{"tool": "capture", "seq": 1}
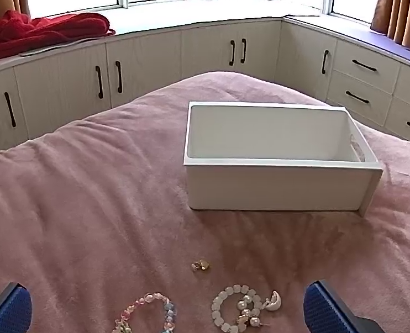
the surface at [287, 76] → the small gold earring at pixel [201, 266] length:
1.63 m.
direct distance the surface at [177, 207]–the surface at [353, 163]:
0.27 m.
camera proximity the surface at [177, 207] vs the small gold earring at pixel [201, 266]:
The small gold earring at pixel [201, 266].
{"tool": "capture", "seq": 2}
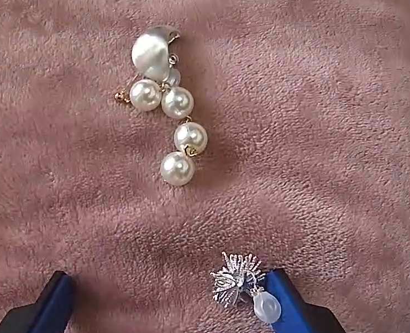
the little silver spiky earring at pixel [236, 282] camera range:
0.11 m.
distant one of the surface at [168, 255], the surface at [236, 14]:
The surface at [236, 14].
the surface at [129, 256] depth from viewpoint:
0.11 m.
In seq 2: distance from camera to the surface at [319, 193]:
0.12 m.
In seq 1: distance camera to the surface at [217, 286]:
0.40 m.
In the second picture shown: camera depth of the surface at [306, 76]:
0.13 m.
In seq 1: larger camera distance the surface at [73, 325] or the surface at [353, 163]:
The surface at [353, 163].
